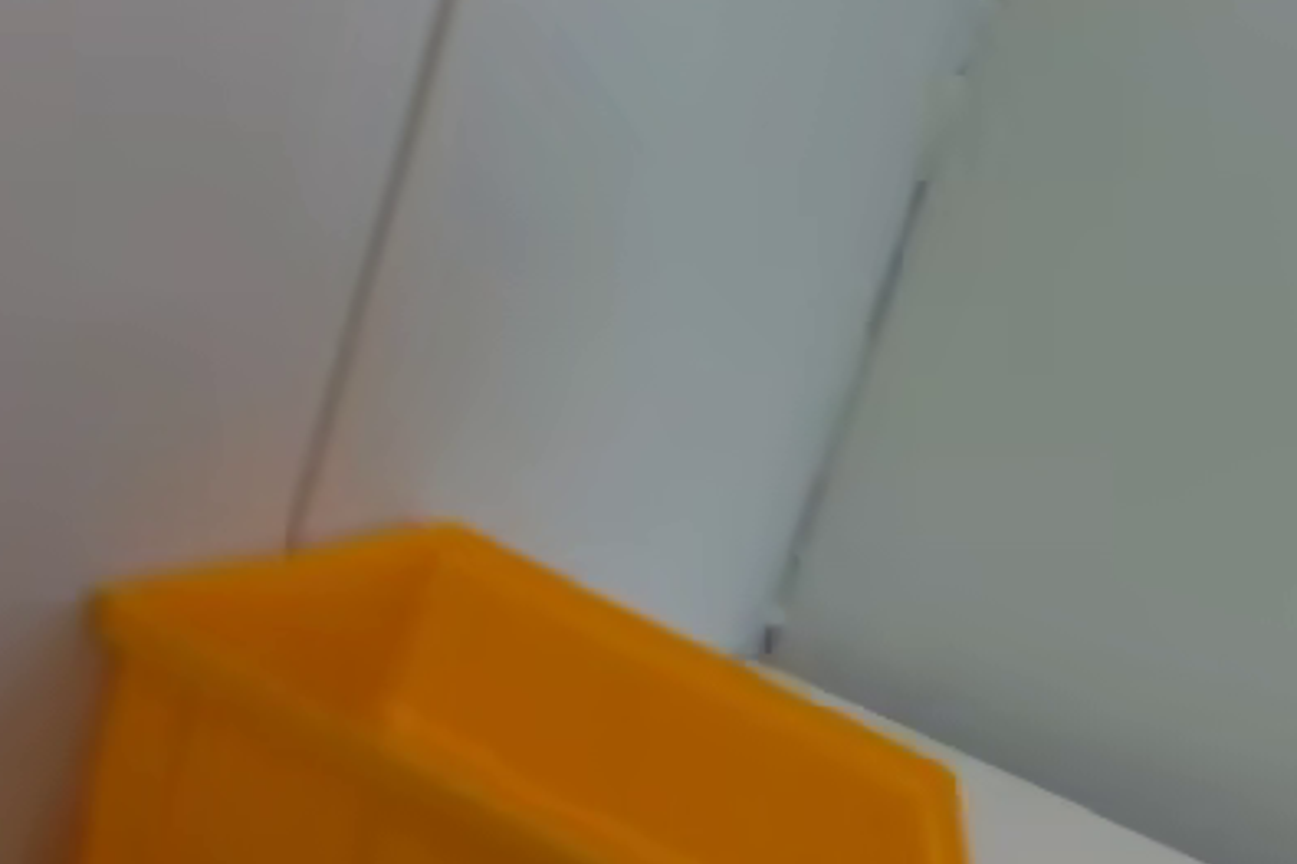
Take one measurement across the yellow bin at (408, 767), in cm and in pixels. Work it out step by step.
True size ≈ 22.2 cm
Edges: (87, 826), (957, 826)
Size in pixels = 957 - 87 = 870 px
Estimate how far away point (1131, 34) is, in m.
0.86
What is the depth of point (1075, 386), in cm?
88.1
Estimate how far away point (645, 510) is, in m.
0.77
